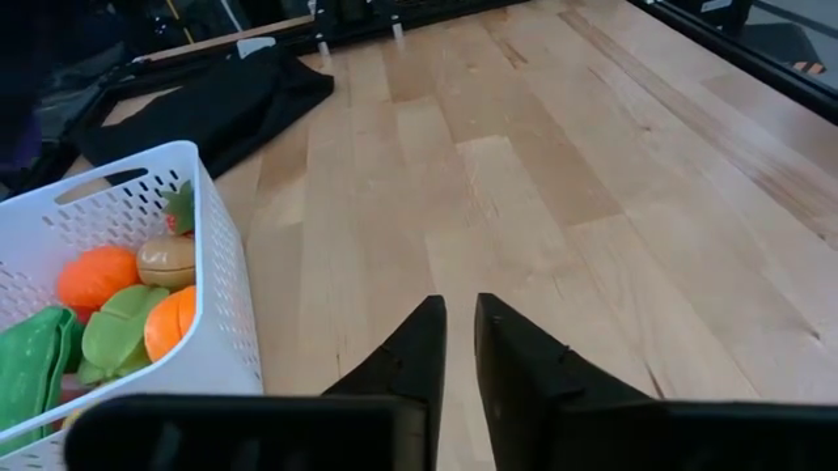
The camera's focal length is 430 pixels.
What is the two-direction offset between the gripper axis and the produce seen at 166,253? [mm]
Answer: The sideways and vertical offset from the gripper's axis to the produce seen at 166,253 is 184 millimeters to the left and 50 millimeters down.
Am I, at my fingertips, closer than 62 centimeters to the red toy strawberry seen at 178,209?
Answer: yes
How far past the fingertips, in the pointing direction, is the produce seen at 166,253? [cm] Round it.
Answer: 17 centimeters along the approach axis.
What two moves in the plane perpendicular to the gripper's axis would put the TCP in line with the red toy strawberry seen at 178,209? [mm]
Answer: Aligning the claw with the red toy strawberry seen at 178,209 in gripper coordinates takes 182 millimeters to the left and 26 millimeters down.
